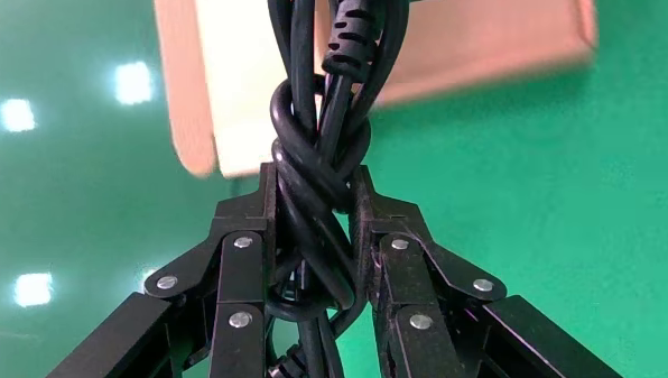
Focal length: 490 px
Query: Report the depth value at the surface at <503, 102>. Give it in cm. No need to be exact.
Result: 39 centimeters.
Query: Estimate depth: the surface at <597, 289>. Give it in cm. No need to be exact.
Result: 37 centimeters.
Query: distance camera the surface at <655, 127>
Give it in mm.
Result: 350 millimeters.
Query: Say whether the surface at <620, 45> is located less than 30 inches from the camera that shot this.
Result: Yes.
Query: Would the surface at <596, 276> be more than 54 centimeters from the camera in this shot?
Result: No.
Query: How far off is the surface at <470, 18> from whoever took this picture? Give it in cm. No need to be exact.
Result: 39 centimeters.
